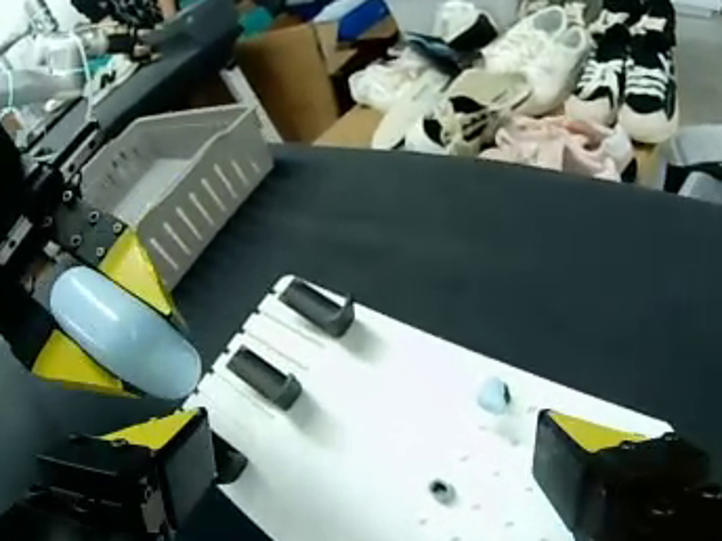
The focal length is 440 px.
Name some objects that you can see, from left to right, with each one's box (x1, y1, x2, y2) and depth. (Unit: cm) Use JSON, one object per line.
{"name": "gray plastic crate", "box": [82, 105, 273, 287], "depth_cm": 38.9}
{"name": "black plastic clip", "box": [229, 346, 302, 411], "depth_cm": 25.1}
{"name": "cardboard box", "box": [235, 23, 338, 143], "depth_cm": 148.3}
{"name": "black plastic clip", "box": [279, 279, 355, 338], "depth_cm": 28.0}
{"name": "white sneaker", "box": [405, 69, 529, 157], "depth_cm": 70.9}
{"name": "pink cloth", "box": [481, 115, 632, 180], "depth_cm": 56.4}
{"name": "white sneaker", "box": [516, 25, 592, 115], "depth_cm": 75.1}
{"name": "black and white sneaker", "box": [565, 25, 630, 126], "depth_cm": 67.2}
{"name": "black and white sneaker", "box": [617, 31, 678, 145], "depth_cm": 60.2}

